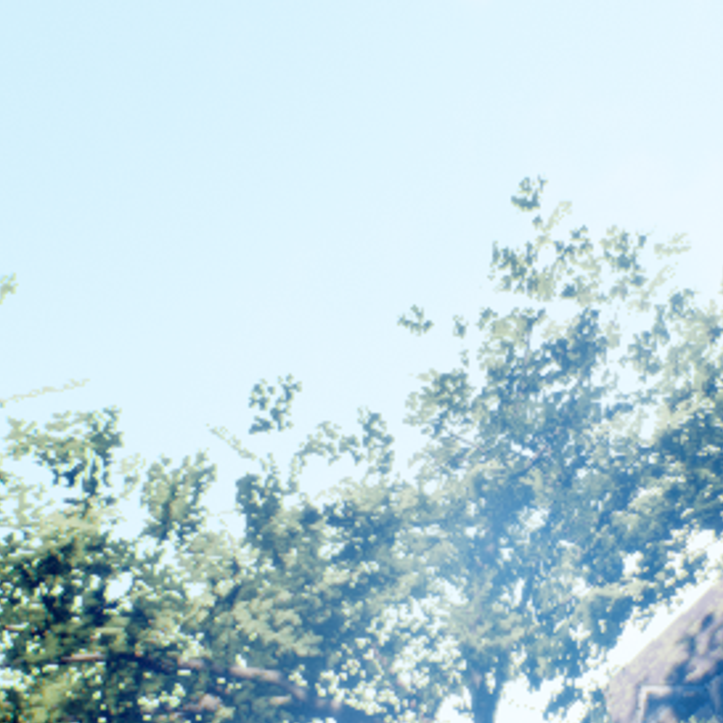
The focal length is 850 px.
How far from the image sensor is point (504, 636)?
10.8m

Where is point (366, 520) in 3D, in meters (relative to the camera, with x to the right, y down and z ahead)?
(0.15, 2.57, 13.62)

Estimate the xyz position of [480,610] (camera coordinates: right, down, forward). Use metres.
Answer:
(1.92, 4.01, 13.18)

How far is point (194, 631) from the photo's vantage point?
11751mm

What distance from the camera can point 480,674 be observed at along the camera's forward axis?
487 inches

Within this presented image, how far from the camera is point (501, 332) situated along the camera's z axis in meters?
14.0

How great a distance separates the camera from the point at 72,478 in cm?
1098

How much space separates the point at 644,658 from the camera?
47.6 m

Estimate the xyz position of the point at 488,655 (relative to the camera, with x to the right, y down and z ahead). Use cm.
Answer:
(168, 390, 1077)

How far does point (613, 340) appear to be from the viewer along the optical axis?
1408 centimetres

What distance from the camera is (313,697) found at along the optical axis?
43.6 feet

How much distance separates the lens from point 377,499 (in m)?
13.7
